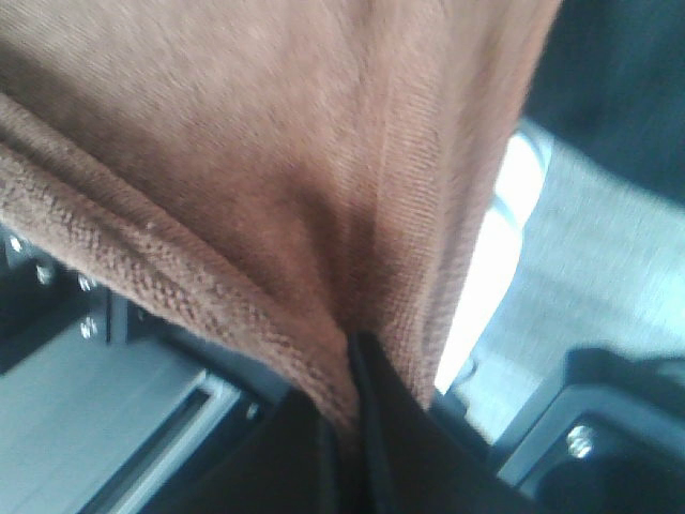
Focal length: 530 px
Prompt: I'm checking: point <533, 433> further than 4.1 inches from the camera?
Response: yes

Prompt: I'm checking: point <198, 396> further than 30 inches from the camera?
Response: no

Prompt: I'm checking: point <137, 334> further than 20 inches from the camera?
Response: no

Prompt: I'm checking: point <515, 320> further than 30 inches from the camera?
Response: yes

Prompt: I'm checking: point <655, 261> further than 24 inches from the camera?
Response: yes

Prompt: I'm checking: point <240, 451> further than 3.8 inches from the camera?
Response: no

